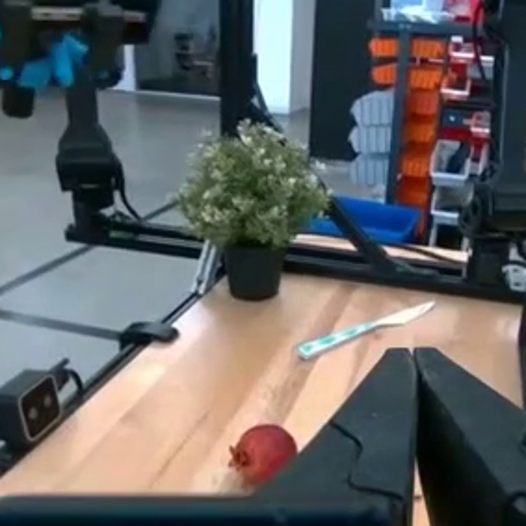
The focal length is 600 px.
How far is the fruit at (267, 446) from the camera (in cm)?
43.1
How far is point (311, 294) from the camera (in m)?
0.805
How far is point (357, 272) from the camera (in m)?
0.853
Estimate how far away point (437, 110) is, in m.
2.583
